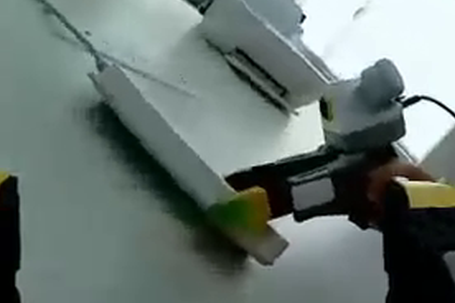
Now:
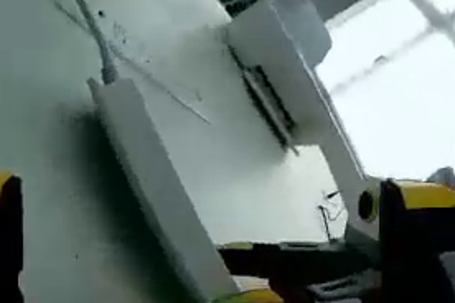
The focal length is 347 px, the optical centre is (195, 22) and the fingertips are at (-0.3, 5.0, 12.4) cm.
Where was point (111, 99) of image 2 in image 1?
[115, 85]
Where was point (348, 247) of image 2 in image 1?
[330, 149]
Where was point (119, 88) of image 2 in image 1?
[119, 76]
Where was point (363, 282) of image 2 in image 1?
[333, 165]
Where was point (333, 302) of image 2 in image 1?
[307, 183]
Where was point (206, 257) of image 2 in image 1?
[214, 183]
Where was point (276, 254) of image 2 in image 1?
[269, 168]
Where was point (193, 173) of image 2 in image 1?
[199, 137]
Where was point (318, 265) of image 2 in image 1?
[303, 166]
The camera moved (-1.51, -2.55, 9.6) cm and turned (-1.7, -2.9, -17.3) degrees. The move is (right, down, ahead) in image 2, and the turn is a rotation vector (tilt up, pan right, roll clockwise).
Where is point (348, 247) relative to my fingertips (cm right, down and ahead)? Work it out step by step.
Match in image 1: (330, 149)
Lens distortion: too large to triangulate
Depth by eye ≈ 20.4 cm
Right of the camera ≈ 11.7 cm
Down from the camera ≈ 17.3 cm
From the fingertips = (right, down, depth) - fingertips = (11.7, 17.3, 20.4) - (-0.3, 5.0, 12.4) = (12.0, 12.3, 8.0) cm
Between the fingers? no
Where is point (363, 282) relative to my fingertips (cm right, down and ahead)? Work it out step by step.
Match in image 1: (333, 165)
Lens distortion: too large to triangulate
Depth by eye ≈ 15.6 cm
Right of the camera ≈ 10.8 cm
Down from the camera ≈ 16.8 cm
From the fingertips = (right, down, depth) - fingertips = (10.8, 16.8, 15.6) - (-0.3, 5.0, 12.4) = (11.1, 11.8, 3.2) cm
Between the fingers? no
